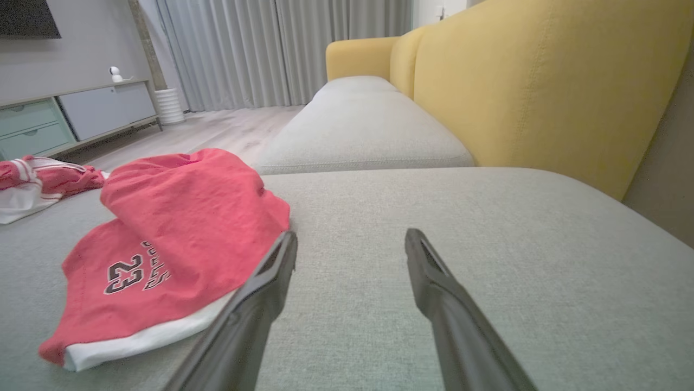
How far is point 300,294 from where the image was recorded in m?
0.22

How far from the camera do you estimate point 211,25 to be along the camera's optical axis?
10.410 feet

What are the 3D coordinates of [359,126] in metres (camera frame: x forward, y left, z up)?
(0.740, -0.034, 0.250)

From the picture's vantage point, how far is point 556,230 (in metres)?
0.27

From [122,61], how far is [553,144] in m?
3.68

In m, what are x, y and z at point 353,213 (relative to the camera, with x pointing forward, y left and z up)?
(0.313, -0.007, 0.004)

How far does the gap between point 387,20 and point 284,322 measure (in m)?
3.81

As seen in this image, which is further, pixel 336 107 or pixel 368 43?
pixel 368 43

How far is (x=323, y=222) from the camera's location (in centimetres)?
29.7

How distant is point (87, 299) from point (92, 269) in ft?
0.11

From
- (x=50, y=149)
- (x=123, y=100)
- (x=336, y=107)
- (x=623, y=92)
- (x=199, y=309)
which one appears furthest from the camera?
(x=123, y=100)

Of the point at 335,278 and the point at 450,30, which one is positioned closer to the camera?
the point at 335,278

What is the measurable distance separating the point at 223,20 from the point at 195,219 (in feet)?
13.12

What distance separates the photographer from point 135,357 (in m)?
0.18

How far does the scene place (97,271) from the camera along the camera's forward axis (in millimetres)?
233

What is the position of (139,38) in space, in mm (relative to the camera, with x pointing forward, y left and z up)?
(2757, 2246, 1926)

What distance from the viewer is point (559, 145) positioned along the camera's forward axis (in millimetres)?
513

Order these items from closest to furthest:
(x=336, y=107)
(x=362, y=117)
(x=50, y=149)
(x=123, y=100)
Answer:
1. (x=362, y=117)
2. (x=336, y=107)
3. (x=50, y=149)
4. (x=123, y=100)

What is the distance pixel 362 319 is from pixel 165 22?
440.7cm

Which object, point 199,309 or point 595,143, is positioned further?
point 595,143

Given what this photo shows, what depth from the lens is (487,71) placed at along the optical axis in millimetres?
605

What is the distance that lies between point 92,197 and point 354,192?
42.8 centimetres

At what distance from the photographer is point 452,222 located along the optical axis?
291 millimetres
